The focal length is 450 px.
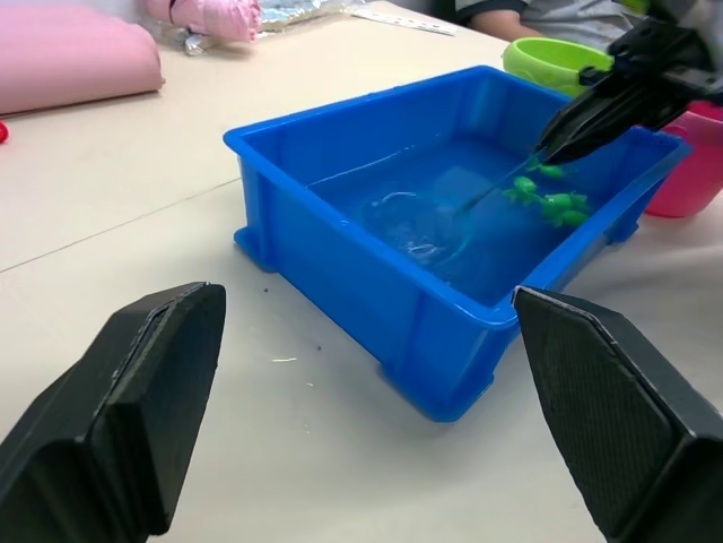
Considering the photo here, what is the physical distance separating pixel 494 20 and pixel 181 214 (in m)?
0.86

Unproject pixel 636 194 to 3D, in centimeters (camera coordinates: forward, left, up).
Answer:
(24.1, -14.8, 4.2)

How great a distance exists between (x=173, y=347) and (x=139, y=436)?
0.01 metres

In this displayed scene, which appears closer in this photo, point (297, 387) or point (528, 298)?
point (528, 298)

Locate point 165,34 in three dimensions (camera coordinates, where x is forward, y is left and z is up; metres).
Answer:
(0.598, 0.271, 0.321)

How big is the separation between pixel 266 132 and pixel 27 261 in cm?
17.5

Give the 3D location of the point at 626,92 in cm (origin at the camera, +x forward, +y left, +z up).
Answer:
(26.2, -15.6, 10.6)

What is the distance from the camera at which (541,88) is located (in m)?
0.39

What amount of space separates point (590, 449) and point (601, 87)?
269 mm

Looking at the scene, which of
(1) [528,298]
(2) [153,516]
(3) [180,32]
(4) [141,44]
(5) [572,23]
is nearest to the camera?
(2) [153,516]

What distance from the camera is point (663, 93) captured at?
258 mm

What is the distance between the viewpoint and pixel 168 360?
0.212 feet

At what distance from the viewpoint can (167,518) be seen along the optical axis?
2.54 inches

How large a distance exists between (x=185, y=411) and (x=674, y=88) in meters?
0.30

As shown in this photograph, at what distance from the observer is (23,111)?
1.385 ft

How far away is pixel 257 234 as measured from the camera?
0.28m

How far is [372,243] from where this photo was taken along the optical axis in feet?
0.65

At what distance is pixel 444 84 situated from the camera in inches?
14.77

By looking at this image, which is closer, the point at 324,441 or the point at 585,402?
the point at 585,402

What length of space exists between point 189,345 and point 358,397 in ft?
0.54

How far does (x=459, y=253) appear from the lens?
302 millimetres

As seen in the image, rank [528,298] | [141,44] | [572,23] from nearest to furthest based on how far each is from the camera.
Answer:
[528,298] < [141,44] < [572,23]

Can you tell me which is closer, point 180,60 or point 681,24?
point 681,24
